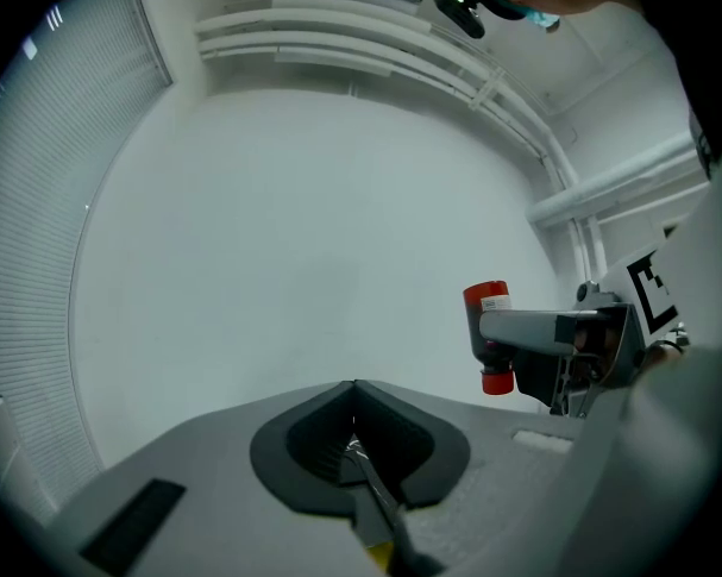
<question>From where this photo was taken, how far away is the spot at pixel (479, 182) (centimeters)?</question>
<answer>106.8 cm.</answer>
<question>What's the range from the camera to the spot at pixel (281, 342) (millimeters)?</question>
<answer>648 mm.</answer>
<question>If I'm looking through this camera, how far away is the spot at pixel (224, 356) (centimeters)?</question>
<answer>57.3 cm.</answer>
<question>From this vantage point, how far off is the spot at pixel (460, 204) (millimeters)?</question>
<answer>980 mm.</answer>
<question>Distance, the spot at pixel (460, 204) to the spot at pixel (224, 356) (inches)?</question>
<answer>57.6 in.</answer>
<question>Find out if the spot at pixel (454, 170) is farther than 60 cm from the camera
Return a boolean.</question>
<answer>True</answer>
